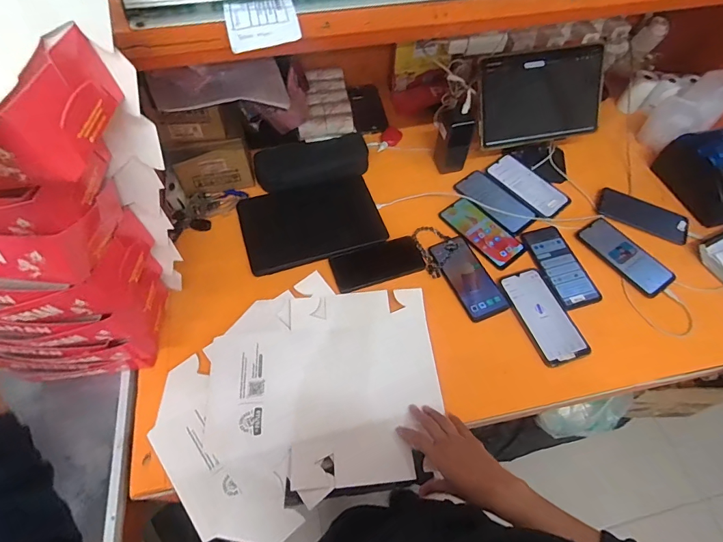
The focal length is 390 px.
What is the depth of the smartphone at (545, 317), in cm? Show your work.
Edges: (517, 273), (570, 361)
Actual size across the view ≈ 17.3 cm
Apparent size = √((570 − 517)² + (361 − 273)²) = 103 px
Depth = focal length × actual size / apparent size = 390 × 17.3 / 103 = 65.5 cm
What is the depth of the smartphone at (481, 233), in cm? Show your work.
Edges: (451, 204), (514, 260)
Actual size across the view ≈ 16.0 cm
Apparent size = √((514 − 451)² + (260 − 204)²) = 84 px
Depth = focal length × actual size / apparent size = 390 × 16.0 / 84 = 74.3 cm
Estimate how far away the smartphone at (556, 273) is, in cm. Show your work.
Edges: (535, 230), (585, 306)
Actual size across the view ≈ 16.4 cm
Apparent size = √((585 − 535)² + (306 − 230)²) = 91 px
Depth = focal length × actual size / apparent size = 390 × 16.4 / 91 = 70.3 cm
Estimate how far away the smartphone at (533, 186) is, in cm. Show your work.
Edges: (498, 160), (560, 210)
Actual size across the view ≈ 16.6 cm
Apparent size = √((560 − 498)² + (210 − 160)²) = 80 px
Depth = focal length × actual size / apparent size = 390 × 16.6 / 80 = 80.9 cm
